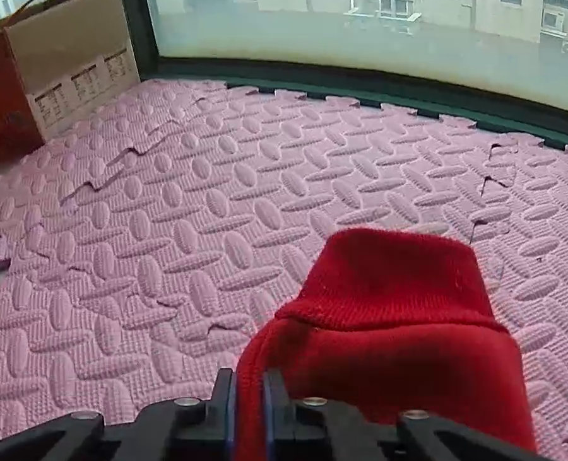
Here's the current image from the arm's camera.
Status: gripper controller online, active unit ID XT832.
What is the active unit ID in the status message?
The active unit ID is XT832.
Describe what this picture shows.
A dark gripper reaches toward a red knitted garment on a pink textured foam surface, with a cardboard box in the corner and a window behind.
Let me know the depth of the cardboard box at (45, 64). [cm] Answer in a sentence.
It's 41.7 cm away.
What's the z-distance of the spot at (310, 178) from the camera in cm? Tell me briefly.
About 32.5 cm.
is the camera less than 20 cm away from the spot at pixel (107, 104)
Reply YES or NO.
NO
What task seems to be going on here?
The gripper seems to be handling a piece of clothing, perhaps to pick it up or move it.
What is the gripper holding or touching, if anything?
The gripper's fingers are at a piece of red fabric that looks like a garment.
